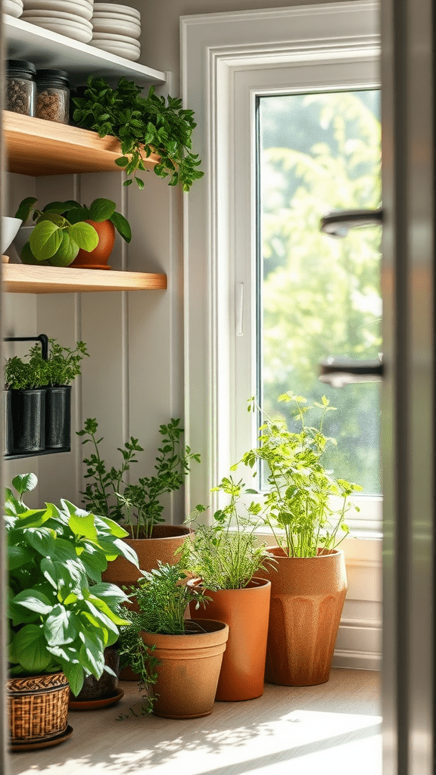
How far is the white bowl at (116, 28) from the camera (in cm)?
297.3
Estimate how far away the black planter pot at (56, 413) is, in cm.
287.1
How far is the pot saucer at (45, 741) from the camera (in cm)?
235.7
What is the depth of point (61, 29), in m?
2.740
